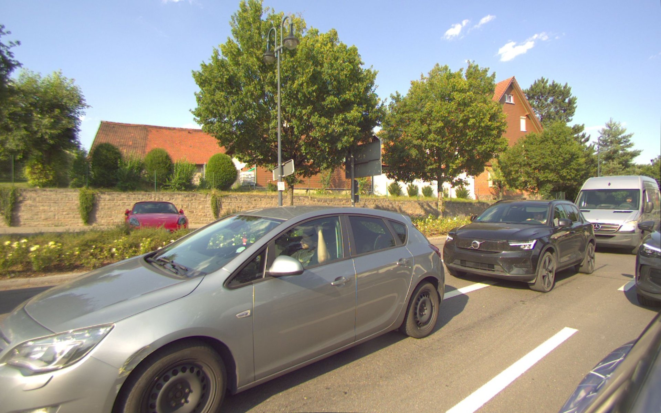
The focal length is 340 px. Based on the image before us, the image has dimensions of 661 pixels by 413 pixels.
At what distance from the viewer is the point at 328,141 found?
13.1 meters

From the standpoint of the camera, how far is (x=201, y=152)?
38.9m

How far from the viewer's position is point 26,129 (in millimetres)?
16487

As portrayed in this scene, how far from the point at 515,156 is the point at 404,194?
9.55m

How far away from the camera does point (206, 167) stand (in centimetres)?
2253

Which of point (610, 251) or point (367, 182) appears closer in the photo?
point (610, 251)

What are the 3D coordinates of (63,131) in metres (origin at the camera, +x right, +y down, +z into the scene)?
(-14.86, -3.84, 19.32)

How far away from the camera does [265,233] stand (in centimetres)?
273

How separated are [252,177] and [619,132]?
44373 mm

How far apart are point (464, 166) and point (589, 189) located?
753 centimetres

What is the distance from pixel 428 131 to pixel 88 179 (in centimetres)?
1914

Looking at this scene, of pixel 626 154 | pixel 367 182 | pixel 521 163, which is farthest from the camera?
pixel 626 154

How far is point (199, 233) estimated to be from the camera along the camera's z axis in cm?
356

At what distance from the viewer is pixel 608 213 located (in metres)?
11.0

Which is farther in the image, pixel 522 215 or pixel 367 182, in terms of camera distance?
pixel 367 182

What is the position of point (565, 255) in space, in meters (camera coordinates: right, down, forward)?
(4.64, 0.99, 6.61)

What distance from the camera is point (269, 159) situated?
51.6 feet

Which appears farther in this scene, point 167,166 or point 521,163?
point 521,163

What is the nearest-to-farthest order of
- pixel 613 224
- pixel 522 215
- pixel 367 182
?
pixel 522 215, pixel 613 224, pixel 367 182

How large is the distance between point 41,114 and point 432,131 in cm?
2216

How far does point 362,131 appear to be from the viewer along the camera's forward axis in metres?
13.7

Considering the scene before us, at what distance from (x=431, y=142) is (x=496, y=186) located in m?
21.2

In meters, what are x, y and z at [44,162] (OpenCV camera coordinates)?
(-15.84, -2.17, 19.26)
